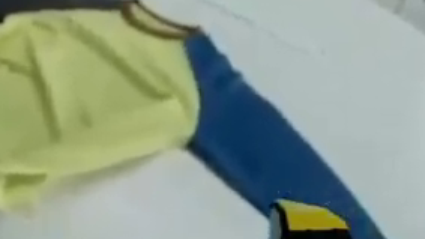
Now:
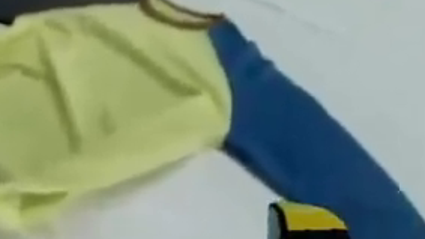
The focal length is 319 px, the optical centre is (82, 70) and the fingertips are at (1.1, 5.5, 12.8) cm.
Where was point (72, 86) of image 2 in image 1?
[56, 84]
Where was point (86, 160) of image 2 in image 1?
[65, 148]
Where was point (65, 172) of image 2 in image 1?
[46, 157]
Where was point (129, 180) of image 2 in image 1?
[102, 169]
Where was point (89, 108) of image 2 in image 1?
[70, 106]
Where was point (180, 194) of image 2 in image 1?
[148, 186]
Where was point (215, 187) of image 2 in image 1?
[180, 183]
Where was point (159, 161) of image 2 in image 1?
[130, 155]
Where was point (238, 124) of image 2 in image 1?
[203, 127]
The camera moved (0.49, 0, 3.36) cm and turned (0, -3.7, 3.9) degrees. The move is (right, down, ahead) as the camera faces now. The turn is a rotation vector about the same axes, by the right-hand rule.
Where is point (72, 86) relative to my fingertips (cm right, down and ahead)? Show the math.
Same point in image 1: (56, 84)
Lens distortion: small
With the camera's turn undone = (56, 84) rotated by (0, 3.7, -3.9) degrees = (78, 85)
Shift in x = 78 - 72 = 6 px, too small to triangulate
Depth by eye: about 33.5 cm
Right of the camera = (x - centre x) * depth / focal length = (72 - 82) * 33.5 / 319 = -1.1 cm
Down from the camera = (y - centre y) * depth / focal length = (86 - 70) * 33.5 / 319 = 1.7 cm
Offset = (right, down, depth) - fingertips = (-1.1, 1.7, 33.5) - (1.1, 5.5, 12.8) = (-2.2, -3.8, 20.7) cm
Would the fingertips close on that exact spot? no
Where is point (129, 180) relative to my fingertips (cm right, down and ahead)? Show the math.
Same point in image 1: (102, 169)
Lens distortion: small
With the camera's turn undone = (102, 169) rotated by (0, 3.7, -3.9) degrees = (130, 167)
Shift in y = 167 - 180 = -13 px
Pixels from centre = 167 - 70 = 97 px
Depth = (focal length * move down - pixels from centre * move ahead) / shift = (319 * 0 - 97 * 3.36) / (-13) = (0 - 325.92) / (-13) = -325.92 / (-13) = 25.1 cm
Right of the camera: about 3.9 cm
Down from the camera: about 9.1 cm
Offset = (right, down, depth) - fingertips = (3.9, 9.1, 25.1) - (1.1, 5.5, 12.8) = (2.8, 3.6, 12.3) cm
Would the fingertips close on that exact spot? no
